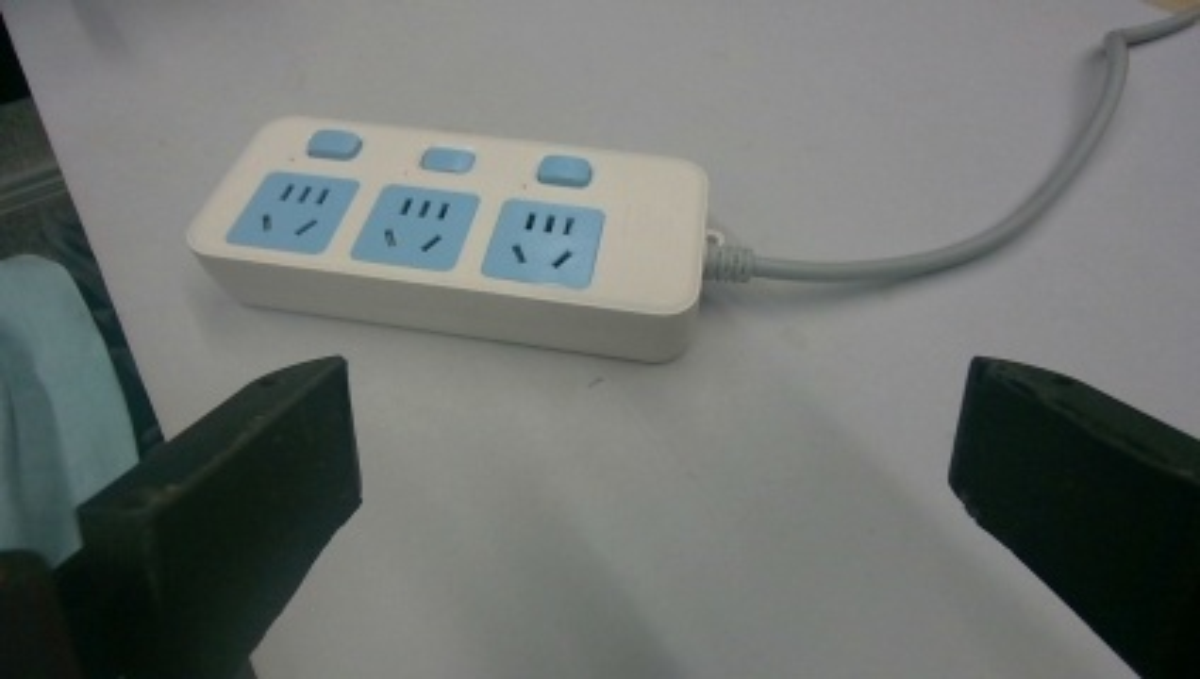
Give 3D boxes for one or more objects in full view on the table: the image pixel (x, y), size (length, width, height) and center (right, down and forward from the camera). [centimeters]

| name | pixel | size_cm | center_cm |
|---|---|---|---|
| white power strip | [541, 244] | [16.1, 7.0, 3.1] | [-4.7, -3.6, 21.3] |

